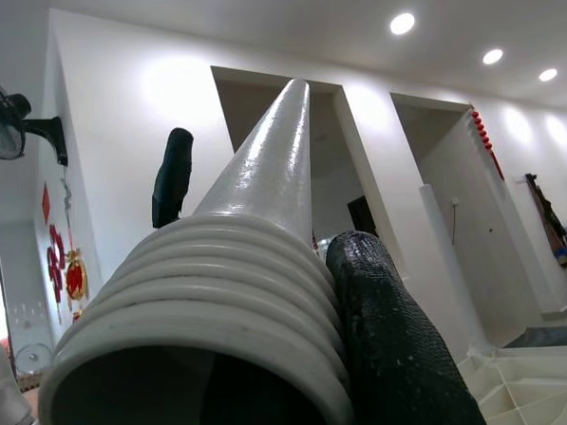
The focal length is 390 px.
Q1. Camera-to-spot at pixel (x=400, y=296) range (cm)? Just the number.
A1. 6.8

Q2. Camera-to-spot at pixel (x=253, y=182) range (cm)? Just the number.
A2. 9.7

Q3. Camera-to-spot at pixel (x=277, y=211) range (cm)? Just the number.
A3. 8.9

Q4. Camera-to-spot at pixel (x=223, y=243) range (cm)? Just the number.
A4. 6.7

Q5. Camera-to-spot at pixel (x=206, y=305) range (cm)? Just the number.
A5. 6.2

